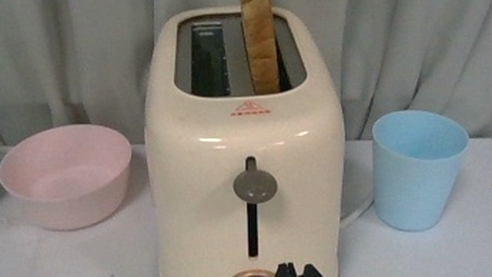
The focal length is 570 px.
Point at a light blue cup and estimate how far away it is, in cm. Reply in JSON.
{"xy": [418, 144], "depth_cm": 49.1}
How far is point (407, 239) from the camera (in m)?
0.477
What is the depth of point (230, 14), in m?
0.484
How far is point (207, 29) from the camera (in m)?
0.471
